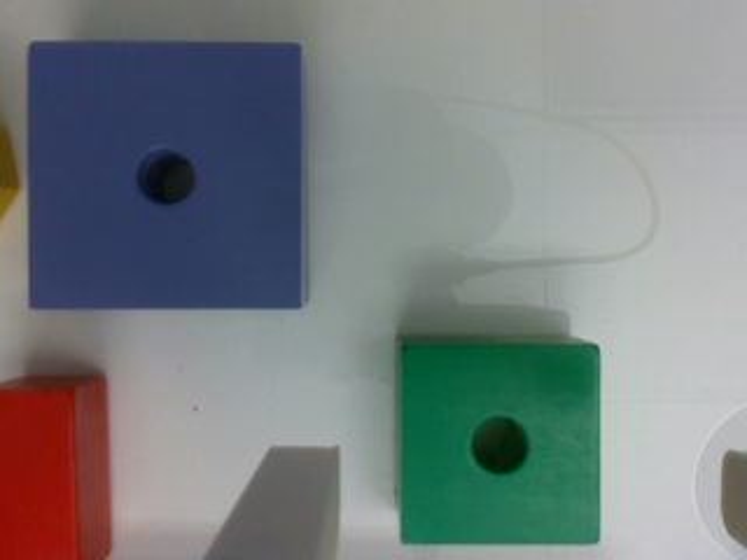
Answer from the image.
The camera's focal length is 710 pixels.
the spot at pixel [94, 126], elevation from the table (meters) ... 0.029
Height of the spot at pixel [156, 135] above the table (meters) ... 0.029
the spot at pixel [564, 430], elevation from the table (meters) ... 0.031
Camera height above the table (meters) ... 0.242
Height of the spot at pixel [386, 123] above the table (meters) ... 0.000
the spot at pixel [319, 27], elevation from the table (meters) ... 0.000
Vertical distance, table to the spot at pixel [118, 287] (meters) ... 0.029
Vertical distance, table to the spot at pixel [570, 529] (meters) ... 0.030
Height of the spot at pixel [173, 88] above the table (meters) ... 0.029
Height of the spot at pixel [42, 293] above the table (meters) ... 0.029
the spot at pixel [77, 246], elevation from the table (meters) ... 0.029
